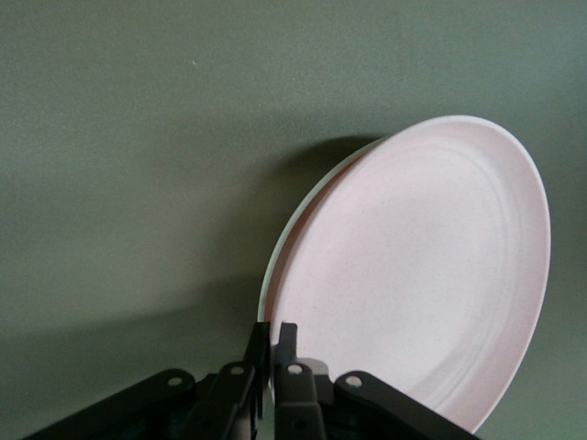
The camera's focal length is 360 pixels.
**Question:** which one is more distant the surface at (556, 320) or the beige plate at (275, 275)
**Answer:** the surface at (556, 320)

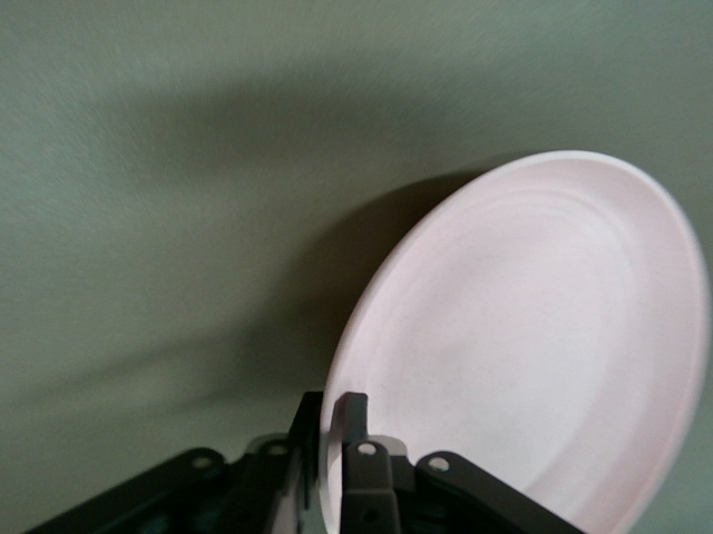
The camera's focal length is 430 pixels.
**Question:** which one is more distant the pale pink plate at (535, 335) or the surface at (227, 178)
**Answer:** the pale pink plate at (535, 335)

